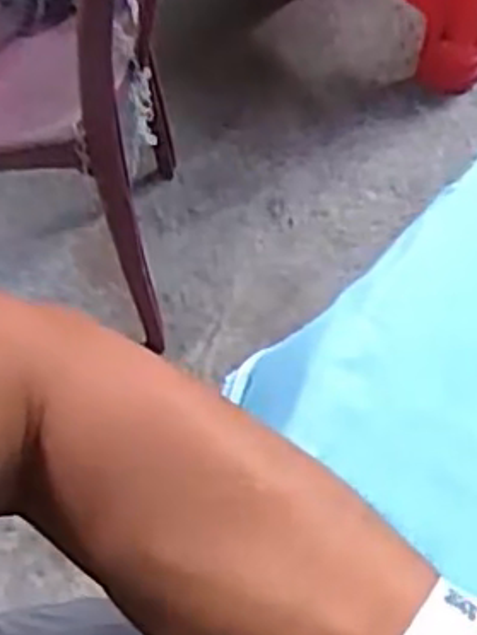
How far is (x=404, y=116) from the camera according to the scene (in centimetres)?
164.6

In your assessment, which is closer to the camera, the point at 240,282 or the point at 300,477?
the point at 300,477

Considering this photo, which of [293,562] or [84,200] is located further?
[84,200]

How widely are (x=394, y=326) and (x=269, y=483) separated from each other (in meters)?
0.123

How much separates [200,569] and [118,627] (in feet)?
1.041

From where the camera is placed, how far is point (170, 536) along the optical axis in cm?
34.8

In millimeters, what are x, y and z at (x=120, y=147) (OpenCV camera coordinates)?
(-129, -184, 1137)

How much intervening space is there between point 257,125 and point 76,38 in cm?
53.4

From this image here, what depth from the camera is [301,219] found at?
1.530 m

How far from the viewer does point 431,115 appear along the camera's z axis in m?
1.645

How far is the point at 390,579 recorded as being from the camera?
0.340 metres

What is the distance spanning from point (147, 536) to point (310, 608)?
0.202 ft

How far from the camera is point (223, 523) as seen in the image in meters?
0.347

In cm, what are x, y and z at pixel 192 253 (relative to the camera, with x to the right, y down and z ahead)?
(-6.9, -9.4, 153.9)

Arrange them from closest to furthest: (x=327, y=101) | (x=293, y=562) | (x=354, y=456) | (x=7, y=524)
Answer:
(x=293, y=562)
(x=354, y=456)
(x=7, y=524)
(x=327, y=101)

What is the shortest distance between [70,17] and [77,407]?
0.833 metres

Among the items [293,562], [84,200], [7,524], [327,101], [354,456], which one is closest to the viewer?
[293,562]

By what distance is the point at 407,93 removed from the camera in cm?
174.6

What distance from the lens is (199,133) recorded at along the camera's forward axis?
1.628m

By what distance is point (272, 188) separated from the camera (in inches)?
61.63

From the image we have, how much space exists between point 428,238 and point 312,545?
0.187 m

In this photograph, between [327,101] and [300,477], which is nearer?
[300,477]

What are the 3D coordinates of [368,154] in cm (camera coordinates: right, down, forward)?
(20.1, -25.1, 162.1)
